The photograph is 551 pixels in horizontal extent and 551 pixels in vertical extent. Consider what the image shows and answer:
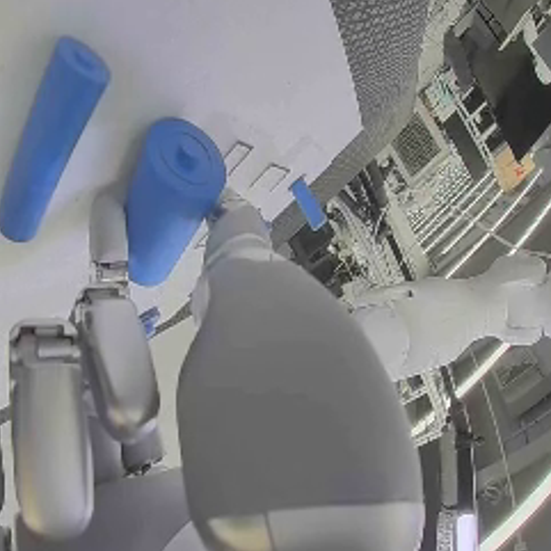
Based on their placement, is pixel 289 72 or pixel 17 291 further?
pixel 289 72

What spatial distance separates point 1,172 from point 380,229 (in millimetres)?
849

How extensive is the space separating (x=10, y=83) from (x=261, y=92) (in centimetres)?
11.3

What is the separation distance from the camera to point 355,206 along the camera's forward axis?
0.86 meters

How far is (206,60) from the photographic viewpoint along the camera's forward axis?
0.10m

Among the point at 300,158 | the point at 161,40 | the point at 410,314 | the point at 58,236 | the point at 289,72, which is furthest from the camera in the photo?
the point at 410,314

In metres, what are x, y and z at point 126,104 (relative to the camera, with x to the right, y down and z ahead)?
(-0.047, -0.048, 0.090)

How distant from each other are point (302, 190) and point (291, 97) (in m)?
0.10

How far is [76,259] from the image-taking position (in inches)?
5.25

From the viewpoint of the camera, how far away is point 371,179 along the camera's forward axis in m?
0.78

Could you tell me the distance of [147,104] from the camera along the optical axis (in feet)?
0.32

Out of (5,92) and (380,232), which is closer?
(5,92)

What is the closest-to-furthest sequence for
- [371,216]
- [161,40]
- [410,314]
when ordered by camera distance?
[161,40]
[410,314]
[371,216]

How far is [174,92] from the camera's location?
0.10 metres

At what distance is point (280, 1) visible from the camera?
0.11 meters

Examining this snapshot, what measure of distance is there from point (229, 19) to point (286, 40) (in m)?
0.04

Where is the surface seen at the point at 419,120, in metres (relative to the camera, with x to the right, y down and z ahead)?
(1.080, -0.866, 2.090)

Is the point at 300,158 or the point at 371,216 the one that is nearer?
the point at 300,158

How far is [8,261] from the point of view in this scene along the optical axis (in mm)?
96

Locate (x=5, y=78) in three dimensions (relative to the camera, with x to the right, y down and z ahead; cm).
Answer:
(-6.5, -4.3, 5.1)

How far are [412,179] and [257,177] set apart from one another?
2310 millimetres

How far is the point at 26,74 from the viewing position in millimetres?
55

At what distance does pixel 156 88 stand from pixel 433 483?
9.348 ft
